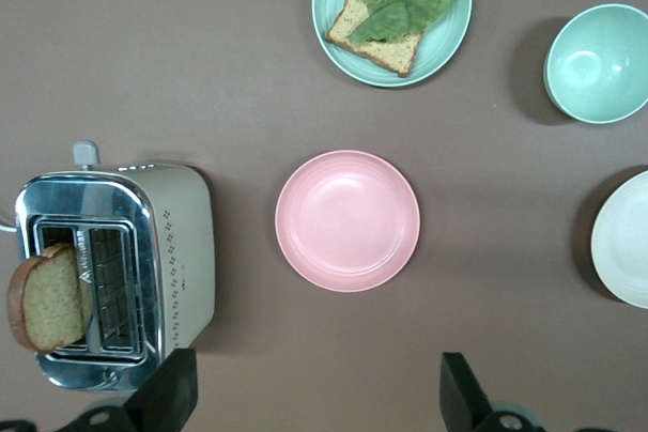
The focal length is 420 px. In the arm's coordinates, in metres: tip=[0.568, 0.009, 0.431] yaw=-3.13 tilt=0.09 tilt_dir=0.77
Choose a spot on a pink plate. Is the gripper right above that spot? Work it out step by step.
Pink plate: pixel (348, 218)
Spot straight below the gripper: (357, 217)
Offset right in the picture ≈ -0.014 m
Offset up in the picture ≈ -0.002 m
Picture right, in the arm's axes = (cos(yaw), sin(yaw)) = (cos(-3.13), sin(-3.13)) = (-1.000, -0.012)
Picture up, in the arm's axes = (-sin(yaw), cos(yaw)) = (0.012, -1.000)
Move = offset right * picture right + offset up * picture up = -0.014 * (-1.000, -0.012) + (-0.002) * (0.012, -1.000) = (0.014, 0.002) m
New position = tip + move = (0.568, 0.009) + (0.014, 0.002) = (0.582, 0.011) m
Distance to move = sqrt(0.014^2 + 0.002^2) = 0.014 m
Lined up (within 0.02 m)? 0.014 < 0.02, so yes
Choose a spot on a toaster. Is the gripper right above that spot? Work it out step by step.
Toaster: pixel (136, 221)
Spot straight below the gripper: (357, 217)
Offset right in the picture ≈ -0.221 m
Offset up in the picture ≈ 0.023 m
Picture right, in the arm's axes = (cos(yaw), sin(yaw)) = (cos(-3.13), sin(-3.13)) = (-1.000, -0.012)
Picture up, in the arm's axes = (-sin(yaw), cos(yaw)) = (0.012, -1.000)
Move = offset right * picture right + offset up * picture up = -0.221 * (-1.000, -0.012) + 0.023 * (0.012, -1.000) = (0.221, -0.020) m
New position = tip + move = (0.568, 0.009) + (0.221, -0.020) = (0.789, -0.011) m
Distance to move = sqrt(0.221^2 + (-0.020)^2) = 0.222 m
Lined up (within 0.02 m)? 0.222 >= 0.02, so no
